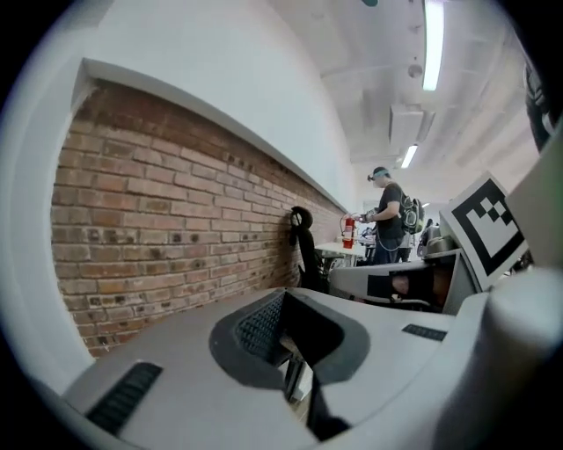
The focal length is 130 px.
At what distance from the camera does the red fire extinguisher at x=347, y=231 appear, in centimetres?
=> Close to 168 centimetres.
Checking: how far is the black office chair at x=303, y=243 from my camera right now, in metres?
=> About 0.86 metres from the camera.
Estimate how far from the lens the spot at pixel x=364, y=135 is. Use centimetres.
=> Roughly 240 centimetres from the viewpoint.
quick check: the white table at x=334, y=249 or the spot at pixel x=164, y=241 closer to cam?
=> Going with the spot at pixel x=164, y=241.
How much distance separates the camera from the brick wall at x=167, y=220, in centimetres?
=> It's about 43 centimetres away.
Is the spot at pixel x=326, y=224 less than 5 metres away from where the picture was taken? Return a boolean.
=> true
